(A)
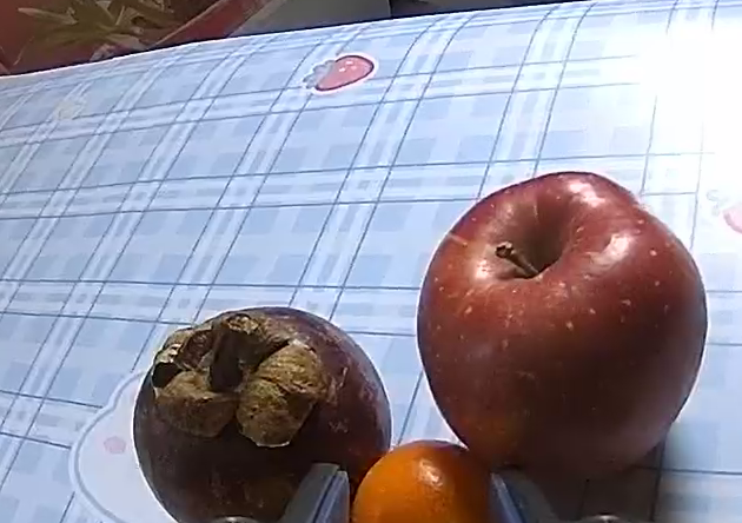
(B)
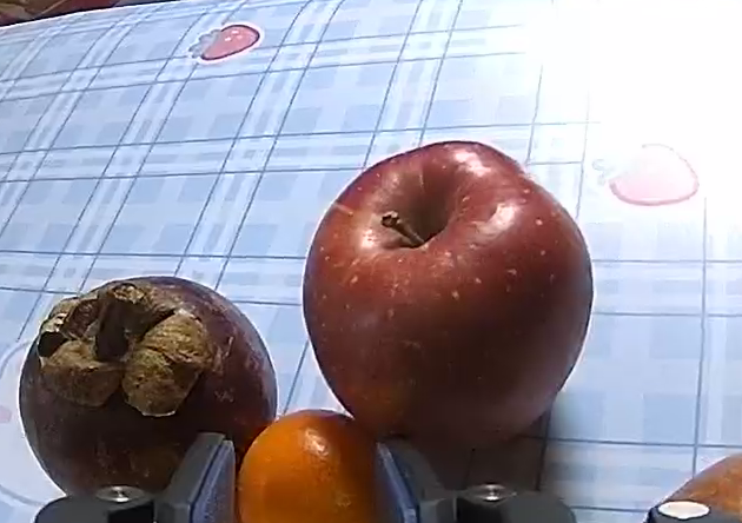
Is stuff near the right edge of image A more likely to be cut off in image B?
No.

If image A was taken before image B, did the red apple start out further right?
Yes.

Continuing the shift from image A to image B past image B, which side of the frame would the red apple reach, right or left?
Left.

